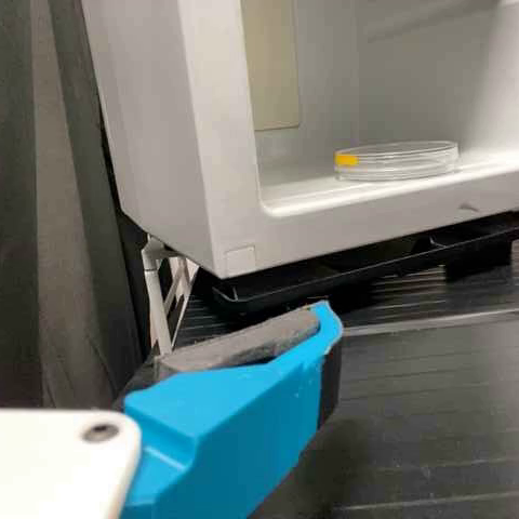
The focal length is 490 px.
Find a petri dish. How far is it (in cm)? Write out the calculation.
Location: (416, 159)
Edges: (335, 165), (457, 157)
Span in pixels = sqrt((457 - 335)^2 + (165 - 157)^2) = 122 px
Actual span ≈ 9.0 cm
Distance from the camera = focal length * actual span / span in pixels = 490 * 9.0 / 122 = 36.1 cm
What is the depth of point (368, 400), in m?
0.218
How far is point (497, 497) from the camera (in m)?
0.160
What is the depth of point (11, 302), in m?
0.727
